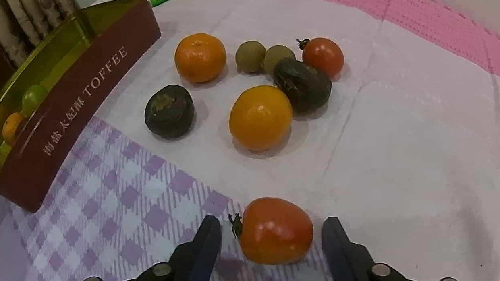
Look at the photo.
> Considering true physical size, which is larger: the green fruit near [250, 54] or the dark fruit near [169, 112]?
The dark fruit
> Does the red tomato near [274, 232] stay within the width that fits between gripper fingers opened to 2 cm?
Nope
> Is the red tomato near [274, 232] sitting left or right of the dark fruit near [169, 112] in the photo?
Right
